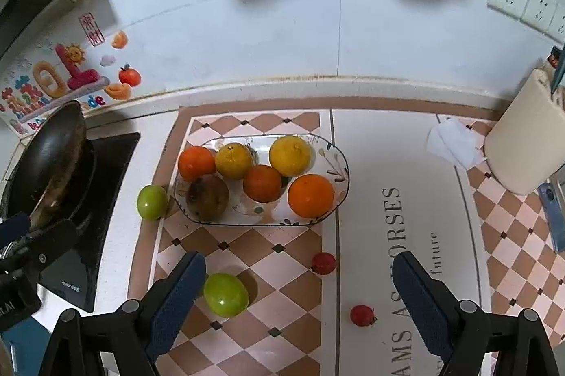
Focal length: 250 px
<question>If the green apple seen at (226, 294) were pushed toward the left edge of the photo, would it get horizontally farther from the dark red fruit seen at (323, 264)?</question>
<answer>Yes.</answer>
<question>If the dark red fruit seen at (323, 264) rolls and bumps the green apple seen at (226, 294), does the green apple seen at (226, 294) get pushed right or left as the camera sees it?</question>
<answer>Left.</answer>
